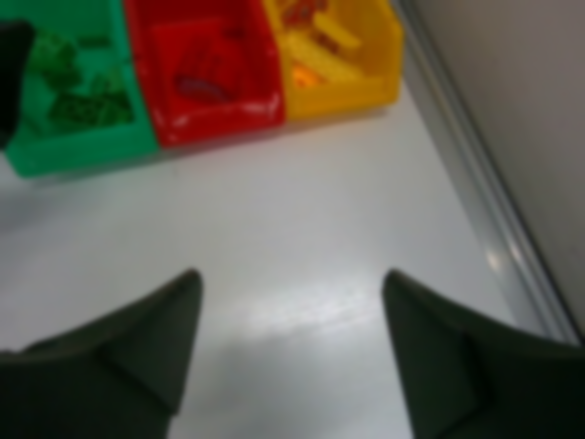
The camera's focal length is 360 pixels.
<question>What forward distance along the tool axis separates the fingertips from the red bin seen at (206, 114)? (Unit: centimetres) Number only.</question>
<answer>20.7</answer>
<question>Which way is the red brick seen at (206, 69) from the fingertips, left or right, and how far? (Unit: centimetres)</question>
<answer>8.3 left</answer>
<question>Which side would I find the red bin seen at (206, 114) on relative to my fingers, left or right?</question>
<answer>left</answer>
